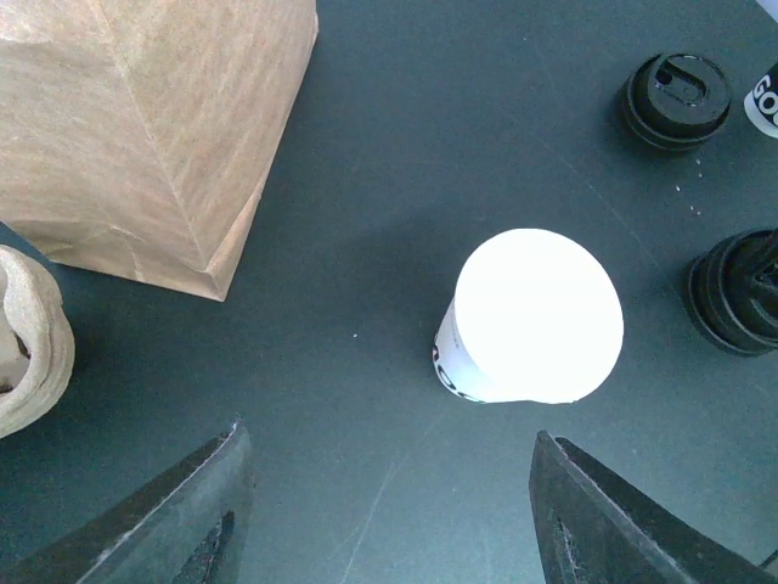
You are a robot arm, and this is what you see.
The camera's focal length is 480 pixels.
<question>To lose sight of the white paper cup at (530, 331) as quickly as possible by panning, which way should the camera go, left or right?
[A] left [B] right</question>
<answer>A</answer>
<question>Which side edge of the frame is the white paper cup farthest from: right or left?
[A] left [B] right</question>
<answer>A</answer>
